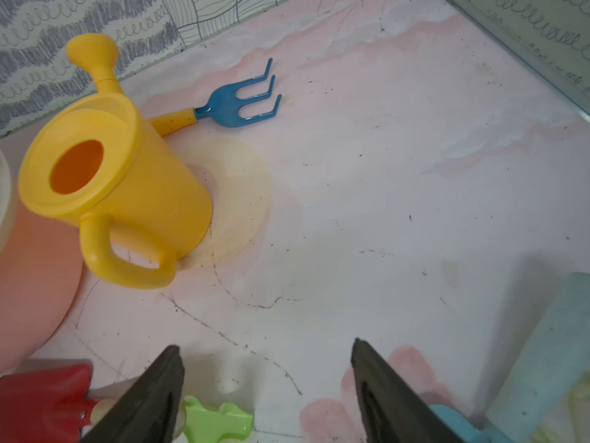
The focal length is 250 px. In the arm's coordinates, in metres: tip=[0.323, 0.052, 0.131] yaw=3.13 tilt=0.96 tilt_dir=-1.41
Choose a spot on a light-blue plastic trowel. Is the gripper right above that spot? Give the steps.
Light-blue plastic trowel: at (558, 346)
Spot straight below the gripper: (300, 356)
Error right in the image ≈ 0.154 m
Error up in the image ≈ 0.006 m
Image right, in the arm's axes = (cos(yaw), sin(yaw)) = (cos(3.13), sin(3.13)) = (-1.000, 0.012)
Image up, in the arm's axes = (-sin(yaw), cos(yaw)) = (-0.012, -1.000)
Move = error right · image right + error up · image up = 0.154 · (-1.000, 0.012) + 0.006 · (-0.012, -1.000) = (-0.154, -0.004) m
New position = tip + move = (0.323, 0.052) + (-0.154, -0.004) = (0.169, 0.048) m
Length of the move = √((-0.154)² + (-0.004)²) = 0.154 m
Lined up (within 0.02 m)? 0.154 ≥ 0.02, so no
